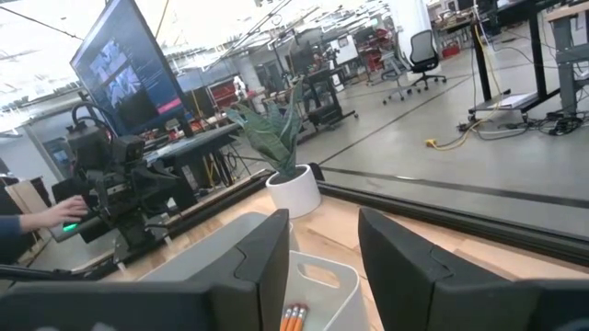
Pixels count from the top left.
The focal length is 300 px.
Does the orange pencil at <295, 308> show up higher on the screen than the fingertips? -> No.
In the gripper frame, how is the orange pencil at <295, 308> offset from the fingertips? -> 1.0 centimetres left, 21.4 centimetres down and 16.6 centimetres forward.
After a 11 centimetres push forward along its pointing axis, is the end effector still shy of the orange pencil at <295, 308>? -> Yes.
